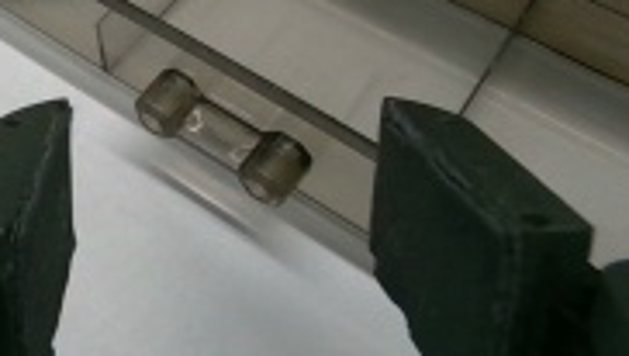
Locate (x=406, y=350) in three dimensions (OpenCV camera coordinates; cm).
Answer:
(1.6, 3.1, 14.8)

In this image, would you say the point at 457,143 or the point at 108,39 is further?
the point at 108,39

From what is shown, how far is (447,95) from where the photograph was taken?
17.9cm

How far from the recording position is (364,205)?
0.482 feet

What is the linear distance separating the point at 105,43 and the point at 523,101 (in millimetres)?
95

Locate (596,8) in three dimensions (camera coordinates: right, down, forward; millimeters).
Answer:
(60, -37, 176)

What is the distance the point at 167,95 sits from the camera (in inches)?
5.70

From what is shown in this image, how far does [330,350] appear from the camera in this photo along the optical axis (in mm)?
145

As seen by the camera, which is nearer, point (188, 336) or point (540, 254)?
point (540, 254)

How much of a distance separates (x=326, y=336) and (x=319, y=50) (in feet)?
0.226

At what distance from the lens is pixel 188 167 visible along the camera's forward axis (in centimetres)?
15.9

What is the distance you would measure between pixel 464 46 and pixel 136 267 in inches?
3.73

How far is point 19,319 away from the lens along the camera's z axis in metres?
0.066

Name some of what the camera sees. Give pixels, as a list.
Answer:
- clear bar handle (222,139)

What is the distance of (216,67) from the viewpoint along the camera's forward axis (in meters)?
0.138

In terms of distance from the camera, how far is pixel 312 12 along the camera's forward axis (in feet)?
0.610

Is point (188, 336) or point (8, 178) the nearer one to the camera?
point (8, 178)

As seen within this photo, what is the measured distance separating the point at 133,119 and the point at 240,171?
0.035m
